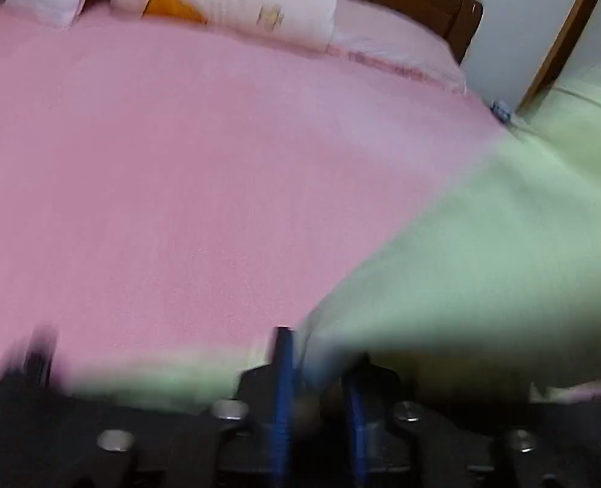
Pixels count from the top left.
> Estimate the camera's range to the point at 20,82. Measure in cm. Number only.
40.2
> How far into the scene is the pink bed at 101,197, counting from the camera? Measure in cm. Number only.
30.2
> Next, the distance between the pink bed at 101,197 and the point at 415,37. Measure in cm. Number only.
129.8
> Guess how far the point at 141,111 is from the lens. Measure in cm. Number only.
43.1
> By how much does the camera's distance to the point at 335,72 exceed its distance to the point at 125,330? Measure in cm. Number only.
63.4
